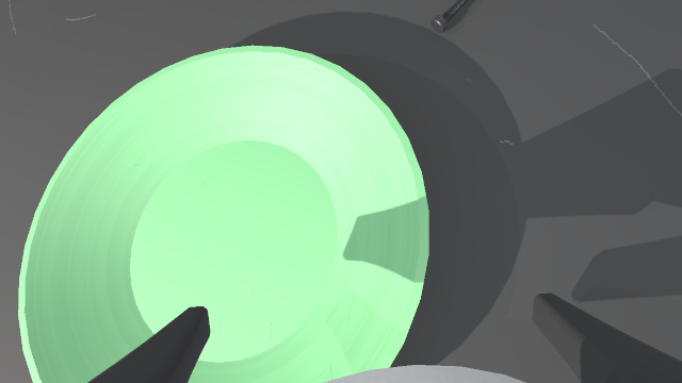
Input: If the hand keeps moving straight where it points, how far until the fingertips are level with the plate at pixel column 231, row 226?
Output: 51 millimetres
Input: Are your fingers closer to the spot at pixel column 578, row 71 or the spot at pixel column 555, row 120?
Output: The spot at pixel column 555, row 120
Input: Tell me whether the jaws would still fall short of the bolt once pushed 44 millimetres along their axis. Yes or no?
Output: Yes
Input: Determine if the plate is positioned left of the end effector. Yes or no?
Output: Yes
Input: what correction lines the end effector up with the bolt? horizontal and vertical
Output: 37 millimetres right / 96 millimetres up
